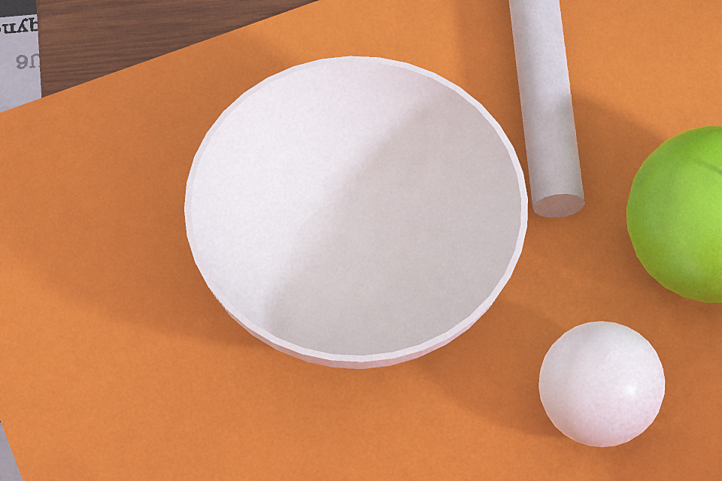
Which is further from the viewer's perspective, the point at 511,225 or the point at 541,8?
the point at 541,8

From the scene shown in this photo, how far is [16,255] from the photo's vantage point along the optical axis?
1.133 meters

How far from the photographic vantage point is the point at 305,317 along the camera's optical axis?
3.651 feet

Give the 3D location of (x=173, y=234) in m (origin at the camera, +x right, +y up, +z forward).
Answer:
(-0.090, 0.003, 1.138)

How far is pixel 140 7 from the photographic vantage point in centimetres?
119.7

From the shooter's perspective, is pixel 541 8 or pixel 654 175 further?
pixel 541 8

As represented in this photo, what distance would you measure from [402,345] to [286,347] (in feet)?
0.228

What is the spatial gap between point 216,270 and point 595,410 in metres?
0.185

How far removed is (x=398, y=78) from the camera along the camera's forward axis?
1.118 m

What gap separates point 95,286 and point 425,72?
18.6cm

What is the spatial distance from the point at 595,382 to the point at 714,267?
0.257ft

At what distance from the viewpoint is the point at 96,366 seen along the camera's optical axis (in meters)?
1.108

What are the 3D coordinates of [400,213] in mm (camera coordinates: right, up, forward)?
(19, 13, 1139)

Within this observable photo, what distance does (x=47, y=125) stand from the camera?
1164 mm

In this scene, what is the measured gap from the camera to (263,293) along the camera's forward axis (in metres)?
1.112

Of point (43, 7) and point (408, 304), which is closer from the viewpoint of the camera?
point (408, 304)

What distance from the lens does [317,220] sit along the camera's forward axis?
1138mm
